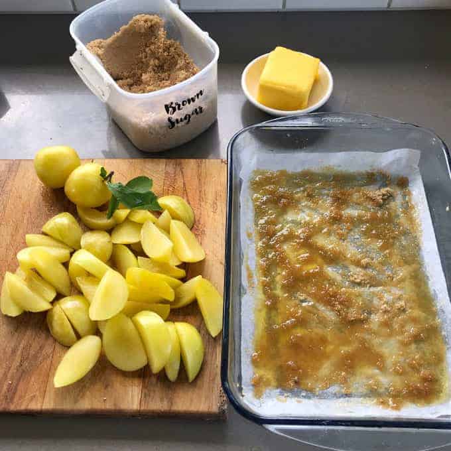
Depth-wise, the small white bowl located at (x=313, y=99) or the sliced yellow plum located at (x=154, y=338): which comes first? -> the sliced yellow plum
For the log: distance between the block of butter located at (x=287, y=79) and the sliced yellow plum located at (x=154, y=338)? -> roughly 0.314 metres
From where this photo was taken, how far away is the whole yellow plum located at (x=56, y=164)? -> roughly 0.776 metres
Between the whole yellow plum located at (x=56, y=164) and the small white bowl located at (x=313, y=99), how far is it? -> roughly 0.289 metres
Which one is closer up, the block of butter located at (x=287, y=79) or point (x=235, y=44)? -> the block of butter located at (x=287, y=79)
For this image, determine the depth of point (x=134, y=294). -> roughly 0.711 metres
